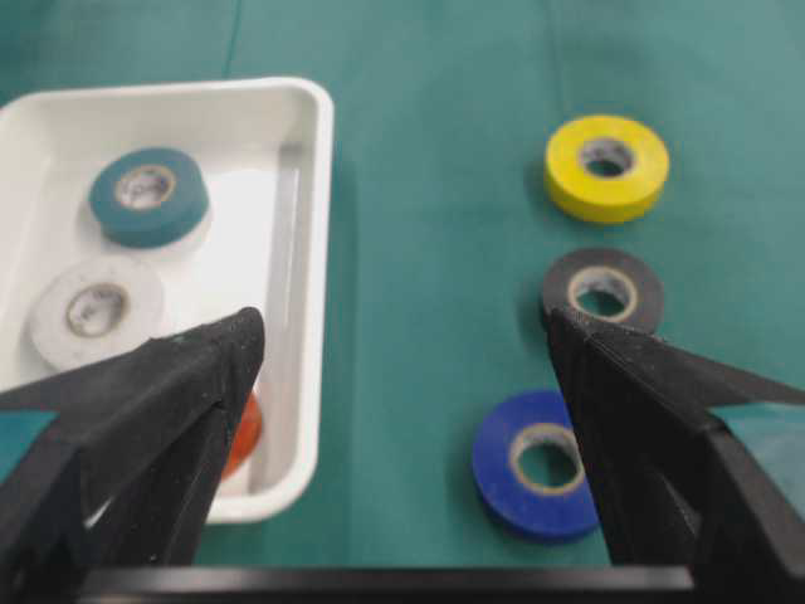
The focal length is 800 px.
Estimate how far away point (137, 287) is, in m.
0.451
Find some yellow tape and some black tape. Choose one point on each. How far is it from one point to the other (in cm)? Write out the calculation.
Yellow tape: pixel (608, 162), depth ≈ 51.3 cm
Black tape: pixel (594, 269), depth ≈ 44.9 cm
Gap in the image plane ≈ 7.5 cm
Depth gap = 51.3 - 44.9 = 6.4 cm
Total distance = sqrt(gap in the image plane^2 + depth gap^2) = sqrt(7.5^2 + 6.4^2) = 9.9 cm
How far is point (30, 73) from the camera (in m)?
0.597
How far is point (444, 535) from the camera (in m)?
0.389
